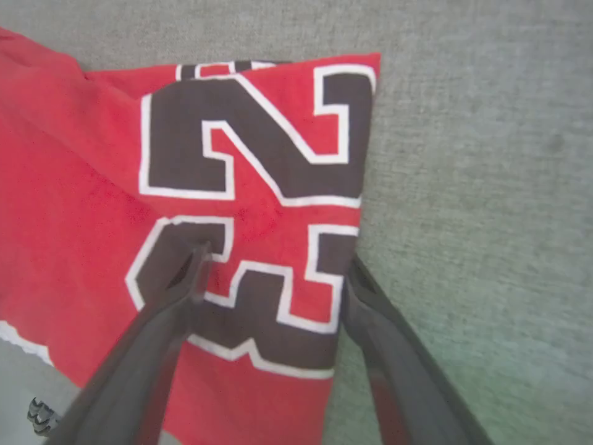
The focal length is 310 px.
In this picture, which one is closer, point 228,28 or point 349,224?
point 349,224

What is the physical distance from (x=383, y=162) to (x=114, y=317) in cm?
12.1

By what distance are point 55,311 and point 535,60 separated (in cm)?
20.8

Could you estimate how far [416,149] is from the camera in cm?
9.5

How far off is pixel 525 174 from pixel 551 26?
0.041 m

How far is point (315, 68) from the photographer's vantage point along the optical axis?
0.091 meters

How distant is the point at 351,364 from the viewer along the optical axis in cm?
10.1

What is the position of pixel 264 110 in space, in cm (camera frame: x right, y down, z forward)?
(-1.0, -3.5, 9.6)

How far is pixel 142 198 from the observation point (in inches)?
4.26

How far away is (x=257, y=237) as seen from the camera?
10.0 cm

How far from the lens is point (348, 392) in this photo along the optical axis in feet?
0.331

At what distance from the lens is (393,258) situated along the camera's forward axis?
3.79 inches

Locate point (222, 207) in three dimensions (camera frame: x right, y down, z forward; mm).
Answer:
(-25, -5, 101)

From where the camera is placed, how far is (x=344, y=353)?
0.101m

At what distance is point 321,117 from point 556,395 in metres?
0.096

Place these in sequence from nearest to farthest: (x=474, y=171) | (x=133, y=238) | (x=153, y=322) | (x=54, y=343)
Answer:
(x=153, y=322) < (x=474, y=171) < (x=133, y=238) < (x=54, y=343)

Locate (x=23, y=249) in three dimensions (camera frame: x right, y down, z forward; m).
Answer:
(-0.141, 0.014, 0.140)

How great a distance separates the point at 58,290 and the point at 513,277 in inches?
7.05

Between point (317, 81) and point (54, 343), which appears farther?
point (54, 343)

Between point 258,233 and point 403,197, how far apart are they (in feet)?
0.150

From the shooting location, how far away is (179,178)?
10.3 cm

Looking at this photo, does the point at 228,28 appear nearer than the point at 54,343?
Yes

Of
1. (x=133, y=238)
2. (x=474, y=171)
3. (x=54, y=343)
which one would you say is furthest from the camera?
(x=54, y=343)
